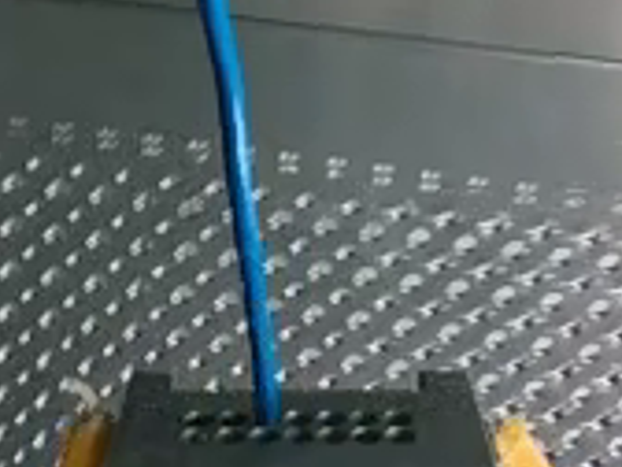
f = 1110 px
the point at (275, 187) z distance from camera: 19 in
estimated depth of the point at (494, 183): 18 in
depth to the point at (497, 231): 19 in
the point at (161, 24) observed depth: 18 in
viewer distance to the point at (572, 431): 19 in
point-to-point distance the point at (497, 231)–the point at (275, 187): 4 in
